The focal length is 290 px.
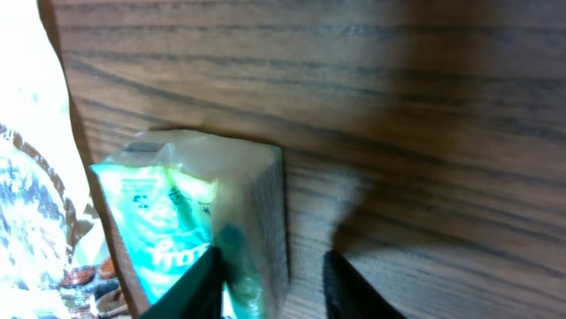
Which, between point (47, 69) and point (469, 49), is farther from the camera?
point (47, 69)

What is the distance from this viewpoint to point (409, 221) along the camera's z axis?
0.08 m

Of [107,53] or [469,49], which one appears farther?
[107,53]

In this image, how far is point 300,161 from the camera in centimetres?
8.7

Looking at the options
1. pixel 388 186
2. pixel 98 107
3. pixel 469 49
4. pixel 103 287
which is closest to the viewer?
pixel 469 49

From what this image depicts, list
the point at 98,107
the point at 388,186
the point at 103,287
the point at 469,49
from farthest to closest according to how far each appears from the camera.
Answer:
the point at 103,287
the point at 98,107
the point at 388,186
the point at 469,49

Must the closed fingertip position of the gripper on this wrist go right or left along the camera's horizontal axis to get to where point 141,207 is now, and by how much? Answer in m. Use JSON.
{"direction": "left", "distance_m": 0.044}

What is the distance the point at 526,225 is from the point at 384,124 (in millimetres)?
45

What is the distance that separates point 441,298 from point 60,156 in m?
0.15

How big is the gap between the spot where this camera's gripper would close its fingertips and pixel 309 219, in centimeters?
1.8

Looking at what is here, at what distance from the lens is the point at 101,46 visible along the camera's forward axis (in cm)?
9.2

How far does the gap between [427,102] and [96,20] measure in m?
0.10

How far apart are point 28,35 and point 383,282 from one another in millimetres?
143

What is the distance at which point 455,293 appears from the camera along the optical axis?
90 millimetres

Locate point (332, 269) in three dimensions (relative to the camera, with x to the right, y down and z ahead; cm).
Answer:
(1.4, 3.1, 7.9)

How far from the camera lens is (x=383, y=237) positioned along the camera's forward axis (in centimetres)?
8.9

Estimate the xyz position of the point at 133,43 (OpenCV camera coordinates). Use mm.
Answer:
(-45, -35, 87)

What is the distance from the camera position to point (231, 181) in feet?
0.25

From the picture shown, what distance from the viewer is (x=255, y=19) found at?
72 mm

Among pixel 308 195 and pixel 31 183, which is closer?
pixel 308 195

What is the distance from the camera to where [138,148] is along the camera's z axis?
3.69 inches

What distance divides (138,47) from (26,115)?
56 mm

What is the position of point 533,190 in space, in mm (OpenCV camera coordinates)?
(61, 8, 68)

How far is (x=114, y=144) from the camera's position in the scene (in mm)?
112

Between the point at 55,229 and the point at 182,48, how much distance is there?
10.8cm

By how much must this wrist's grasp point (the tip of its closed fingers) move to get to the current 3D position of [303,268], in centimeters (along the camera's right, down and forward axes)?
(0.9, 0.7, 1.3)

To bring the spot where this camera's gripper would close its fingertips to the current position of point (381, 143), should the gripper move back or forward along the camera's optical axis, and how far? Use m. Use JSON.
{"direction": "back", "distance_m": 0.019}
